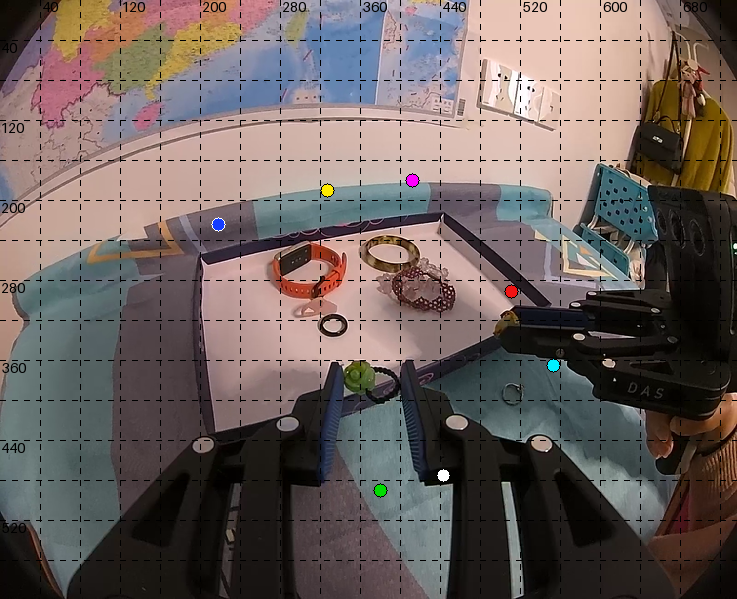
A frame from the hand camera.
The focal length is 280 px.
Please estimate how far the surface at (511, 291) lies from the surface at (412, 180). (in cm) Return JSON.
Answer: {"answer_cm": 22.6}
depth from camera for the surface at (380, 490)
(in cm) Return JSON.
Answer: {"answer_cm": 14.1}
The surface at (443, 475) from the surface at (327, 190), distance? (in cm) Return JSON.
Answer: {"answer_cm": 34.7}
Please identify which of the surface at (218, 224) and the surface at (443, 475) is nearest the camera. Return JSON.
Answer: {"answer": "surface at (443, 475)"}
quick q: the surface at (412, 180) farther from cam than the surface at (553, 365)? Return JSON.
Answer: {"answer": true}
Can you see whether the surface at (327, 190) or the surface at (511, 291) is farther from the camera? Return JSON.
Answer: {"answer": "surface at (327, 190)"}
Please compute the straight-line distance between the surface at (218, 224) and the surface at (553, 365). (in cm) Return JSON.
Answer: {"answer_cm": 38.8}
